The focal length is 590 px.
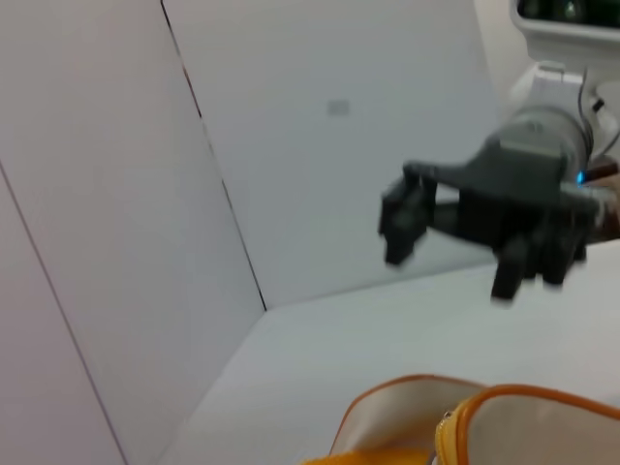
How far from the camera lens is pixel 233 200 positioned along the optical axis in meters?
0.917

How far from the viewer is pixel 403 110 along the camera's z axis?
0.816 metres

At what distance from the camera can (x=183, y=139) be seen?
82.6cm

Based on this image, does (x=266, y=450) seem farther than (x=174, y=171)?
No

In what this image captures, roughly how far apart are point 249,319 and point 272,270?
0.088 m

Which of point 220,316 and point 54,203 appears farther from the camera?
point 220,316

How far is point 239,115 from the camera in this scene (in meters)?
0.877

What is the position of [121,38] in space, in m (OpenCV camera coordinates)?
(-0.224, -0.243, 0.732)

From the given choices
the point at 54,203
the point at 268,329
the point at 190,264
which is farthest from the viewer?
the point at 268,329

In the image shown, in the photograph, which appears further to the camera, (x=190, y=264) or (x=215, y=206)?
(x=215, y=206)

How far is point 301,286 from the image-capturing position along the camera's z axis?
92.6cm

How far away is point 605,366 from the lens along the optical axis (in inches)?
20.53

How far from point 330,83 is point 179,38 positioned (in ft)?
0.765

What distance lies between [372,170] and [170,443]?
1.485ft

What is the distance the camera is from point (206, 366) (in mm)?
740

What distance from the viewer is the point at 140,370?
24.18 inches

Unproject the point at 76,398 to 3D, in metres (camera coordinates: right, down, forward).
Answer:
(-0.198, 0.142, 0.518)

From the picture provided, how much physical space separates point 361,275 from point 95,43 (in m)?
0.481

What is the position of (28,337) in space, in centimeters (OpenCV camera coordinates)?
(-22.3, 8.3, 48.4)

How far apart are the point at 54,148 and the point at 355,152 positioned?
42.0 centimetres

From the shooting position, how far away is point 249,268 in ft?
3.065

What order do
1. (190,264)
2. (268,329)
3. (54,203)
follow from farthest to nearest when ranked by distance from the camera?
1. (268,329)
2. (190,264)
3. (54,203)

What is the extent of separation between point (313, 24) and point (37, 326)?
0.539m
